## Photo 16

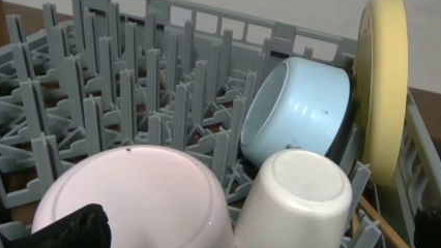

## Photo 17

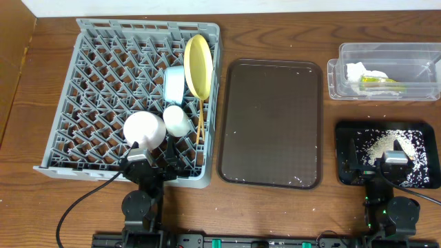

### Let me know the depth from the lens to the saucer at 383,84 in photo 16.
9.0 in

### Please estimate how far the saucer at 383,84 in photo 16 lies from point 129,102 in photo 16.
8.8 in

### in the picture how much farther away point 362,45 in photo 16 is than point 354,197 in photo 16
2.0 in

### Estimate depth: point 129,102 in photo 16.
12.9 in

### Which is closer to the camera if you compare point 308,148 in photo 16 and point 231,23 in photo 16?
point 308,148 in photo 16

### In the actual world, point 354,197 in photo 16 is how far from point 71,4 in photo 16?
24.3 in

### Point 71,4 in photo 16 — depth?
25.5 in

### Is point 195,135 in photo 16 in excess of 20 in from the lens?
no

